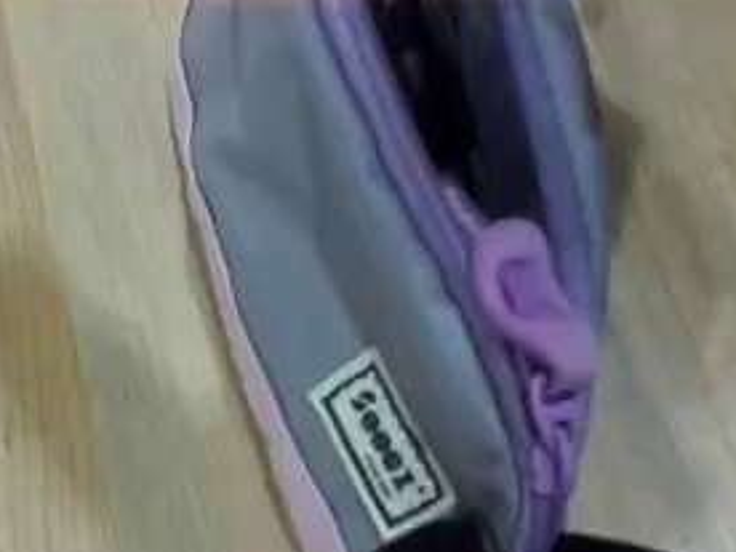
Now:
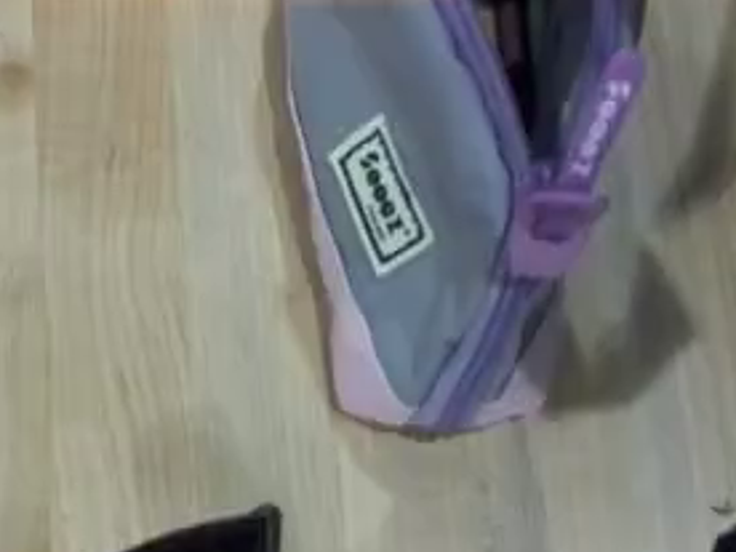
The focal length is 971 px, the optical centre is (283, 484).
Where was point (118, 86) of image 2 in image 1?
[7, 342]
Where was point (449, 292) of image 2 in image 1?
out of view
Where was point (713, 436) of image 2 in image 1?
out of view
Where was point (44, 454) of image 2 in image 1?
out of view
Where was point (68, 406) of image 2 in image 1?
out of view
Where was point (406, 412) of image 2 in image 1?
out of view
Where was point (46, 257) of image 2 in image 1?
out of view
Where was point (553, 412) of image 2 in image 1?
out of view
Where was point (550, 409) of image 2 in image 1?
out of view
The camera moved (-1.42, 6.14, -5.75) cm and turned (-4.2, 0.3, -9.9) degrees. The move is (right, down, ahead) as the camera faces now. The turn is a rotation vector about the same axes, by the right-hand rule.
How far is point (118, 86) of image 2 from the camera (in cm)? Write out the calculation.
Match in image 1: (7, 342)
Lens distortion: small
With the camera's turn undone = (7, 342) rotated by (4.2, -0.3, 9.9) degrees = (32, 222)
Shift in y = 222 − 86 = 136 px
Pixels from centre = 222 − 484 = -262 px
Depth = (focal length × move down − pixels from centre × move ahead) ÷ shift = (971 × 6.14 − (-262) × (-5.75)) ÷ 136 = (5961.94 − 1506.5) ÷ 136 = 4455.44 ÷ 136 = 32.8 cm
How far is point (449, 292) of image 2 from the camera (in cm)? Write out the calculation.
Match in image 1: out of view, so can't triangulate
Depth ≈ 26.2 cm
